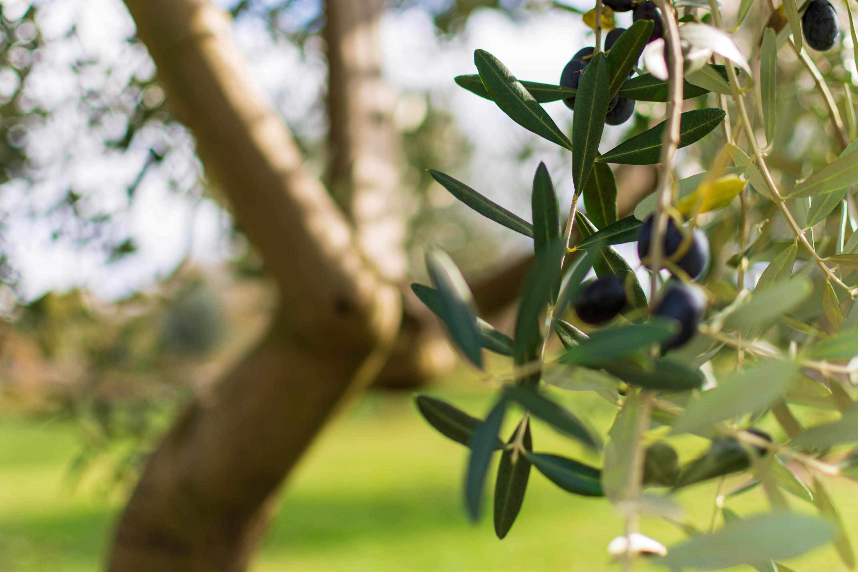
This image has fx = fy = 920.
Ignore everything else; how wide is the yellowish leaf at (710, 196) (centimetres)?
1.0 cm
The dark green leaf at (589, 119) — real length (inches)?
2.3 in
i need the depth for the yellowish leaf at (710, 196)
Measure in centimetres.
30.6 cm
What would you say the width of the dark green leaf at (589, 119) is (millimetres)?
12 mm
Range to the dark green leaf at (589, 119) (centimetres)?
38.0 cm
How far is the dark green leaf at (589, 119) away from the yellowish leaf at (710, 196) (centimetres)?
8.8 cm
